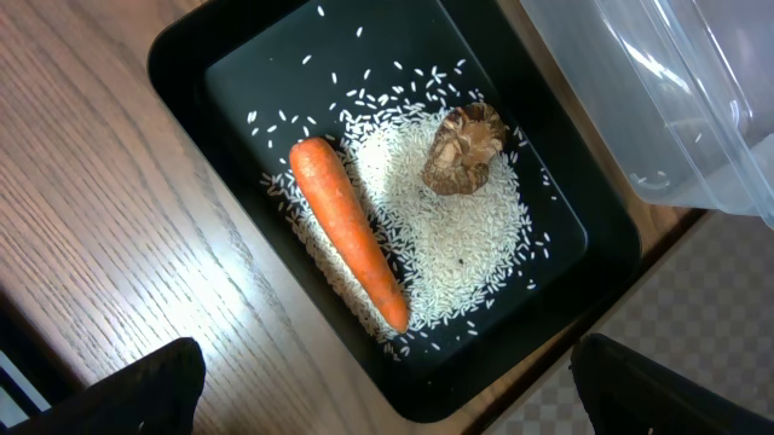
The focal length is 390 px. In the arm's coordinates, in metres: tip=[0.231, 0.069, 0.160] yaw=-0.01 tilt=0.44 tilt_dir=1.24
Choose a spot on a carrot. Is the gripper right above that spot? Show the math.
Carrot: at (352, 243)
Going straight down, the gripper lands at: (354, 263)
Offset right in the picture ≈ -0.001 m
Offset up in the picture ≈ 0.013 m
Picture right, in the arm's axes = (cos(yaw), sin(yaw)) = (cos(-0.01), sin(-0.01)) = (1.000, -0.010)
Picture up, in the arm's axes = (-sin(yaw), cos(yaw)) = (0.010, 1.000)
Move = offset right × picture right + offset up × picture up = -0.001 × (1.000, -0.010) + 0.013 × (0.010, 1.000) = (-0.001, 0.013) m
Target = tip + move = (0.231, 0.069) + (-0.001, 0.013) = (0.230, 0.082) m
Distance to move = √((-0.001)² + 0.013²) = 0.013 m
Lined up (within 0.02 m)? 0.013 < 0.02, so yes
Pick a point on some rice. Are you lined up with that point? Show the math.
Rice: at (460, 230)
Going straight down, the gripper lands at: (354, 263)
Offset right in the picture ≈ 0.072 m
Offset up in the picture ≈ 0.019 m
Picture right, in the arm's axes = (cos(yaw), sin(yaw)) = (cos(-0.01), sin(-0.01)) = (1.000, -0.010)
Picture up, in the arm's axes = (-sin(yaw), cos(yaw)) = (0.010, 1.000)
Move = offset right × picture right + offset up × picture up = 0.072 × (1.000, -0.010) + 0.019 × (0.010, 1.000) = (0.072, 0.018) m
Target = tip + move = (0.231, 0.069) + (0.072, 0.018) = (0.303, 0.087) m
Distance to move = √(0.072² + 0.018²) = 0.074 m
Lined up (within 0.02 m)? 0.074 ≥ 0.02, so no
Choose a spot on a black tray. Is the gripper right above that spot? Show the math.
Black tray: at (243, 73)
Going straight down, the gripper lands at: (354, 263)
Offset right in the picture ≈ -0.069 m
Offset up in the picture ≈ 0.118 m
Picture right, in the arm's axes = (cos(yaw), sin(yaw)) = (cos(-0.01), sin(-0.01)) = (1.000, -0.010)
Picture up, in the arm's axes = (-sin(yaw), cos(yaw)) = (0.010, 1.000)
Move = offset right × picture right + offset up × picture up = -0.069 × (1.000, -0.010) + 0.118 × (0.010, 1.000) = (-0.068, 0.119) m
Target = tip + move = (0.231, 0.069) + (-0.068, 0.119) = (0.163, 0.188) m
Distance to move = √((-0.068)² + 0.119²) = 0.137 m
Lined up (within 0.02 m)? 0.137 ≥ 0.02, so no
